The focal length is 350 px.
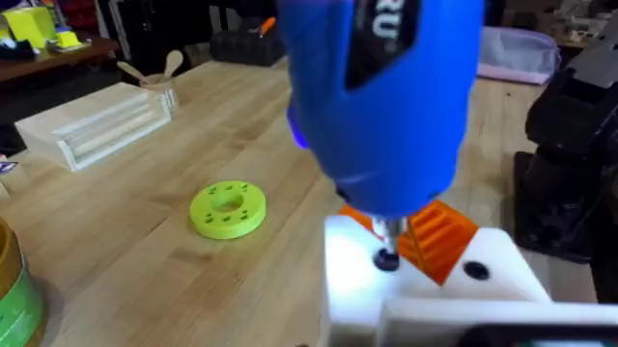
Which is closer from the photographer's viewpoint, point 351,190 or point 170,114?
point 351,190

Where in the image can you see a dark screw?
(386, 259)

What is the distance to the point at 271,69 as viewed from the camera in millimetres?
830

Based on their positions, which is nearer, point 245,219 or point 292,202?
point 245,219

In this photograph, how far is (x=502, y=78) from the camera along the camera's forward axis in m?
0.76

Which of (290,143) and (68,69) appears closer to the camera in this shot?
(290,143)

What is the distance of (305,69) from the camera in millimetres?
73

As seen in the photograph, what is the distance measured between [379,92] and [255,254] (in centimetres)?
33.0

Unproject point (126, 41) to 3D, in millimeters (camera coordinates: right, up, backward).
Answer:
(-1143, 863, -2240)

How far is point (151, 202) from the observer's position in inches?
17.52

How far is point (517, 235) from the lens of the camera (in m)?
0.39

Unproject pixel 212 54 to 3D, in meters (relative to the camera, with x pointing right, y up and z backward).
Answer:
(-0.231, 0.303, -0.869)

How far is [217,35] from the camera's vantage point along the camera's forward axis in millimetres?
856

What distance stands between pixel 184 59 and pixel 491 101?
2012 mm

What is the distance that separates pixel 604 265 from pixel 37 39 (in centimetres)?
167.2

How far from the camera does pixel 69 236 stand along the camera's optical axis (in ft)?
1.31

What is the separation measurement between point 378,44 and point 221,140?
529 millimetres

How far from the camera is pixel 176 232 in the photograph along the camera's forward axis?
0.40 m
